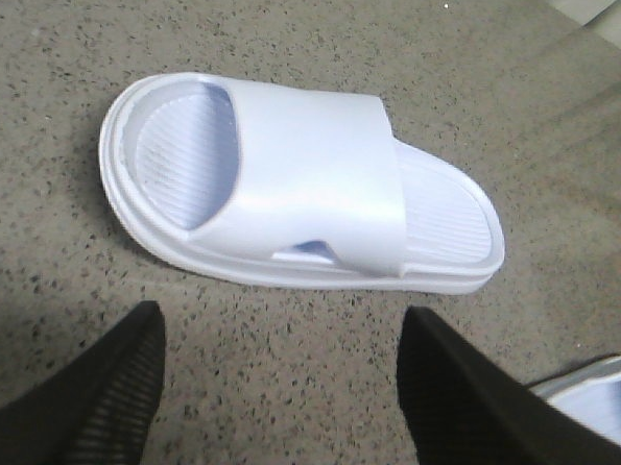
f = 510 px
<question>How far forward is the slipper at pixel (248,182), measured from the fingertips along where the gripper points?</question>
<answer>9.4 centimetres.</answer>
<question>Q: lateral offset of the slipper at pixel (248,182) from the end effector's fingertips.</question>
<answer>Left by 1.4 centimetres.</answer>
